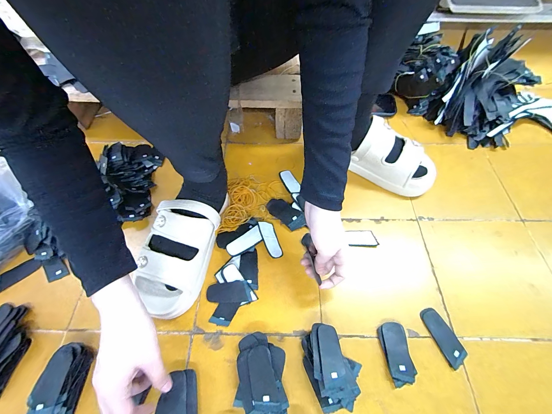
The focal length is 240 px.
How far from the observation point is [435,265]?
1.373 feet

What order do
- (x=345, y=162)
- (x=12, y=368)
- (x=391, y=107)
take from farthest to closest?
1. (x=391, y=107)
2. (x=12, y=368)
3. (x=345, y=162)

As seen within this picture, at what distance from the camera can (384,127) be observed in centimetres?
46.0

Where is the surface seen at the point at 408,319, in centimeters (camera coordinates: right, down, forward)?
(20.7, 17.6, 37.4)

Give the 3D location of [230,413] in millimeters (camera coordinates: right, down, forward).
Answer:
(-61, 280, 324)

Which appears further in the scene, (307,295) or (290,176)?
(290,176)

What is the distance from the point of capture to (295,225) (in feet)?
1.49

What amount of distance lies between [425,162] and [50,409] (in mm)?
693

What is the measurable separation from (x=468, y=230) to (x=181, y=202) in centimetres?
51.8

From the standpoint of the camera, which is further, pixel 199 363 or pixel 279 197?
pixel 279 197

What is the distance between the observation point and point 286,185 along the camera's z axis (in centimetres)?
50.0

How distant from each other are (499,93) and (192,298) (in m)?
0.77

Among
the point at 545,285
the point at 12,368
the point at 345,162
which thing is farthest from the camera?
the point at 545,285

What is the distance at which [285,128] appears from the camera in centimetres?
54.5

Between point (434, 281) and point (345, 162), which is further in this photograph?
point (434, 281)

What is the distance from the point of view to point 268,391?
1.016 feet

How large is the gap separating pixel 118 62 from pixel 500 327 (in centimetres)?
61.8

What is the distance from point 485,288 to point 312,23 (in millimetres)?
471

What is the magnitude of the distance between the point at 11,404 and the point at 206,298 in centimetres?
28.9

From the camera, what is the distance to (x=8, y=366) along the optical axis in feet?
1.14

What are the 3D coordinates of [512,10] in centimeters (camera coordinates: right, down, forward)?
(70.3, -58.6, 71.4)

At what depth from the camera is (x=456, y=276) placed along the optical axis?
40.6 centimetres

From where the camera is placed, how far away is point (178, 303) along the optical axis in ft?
1.20
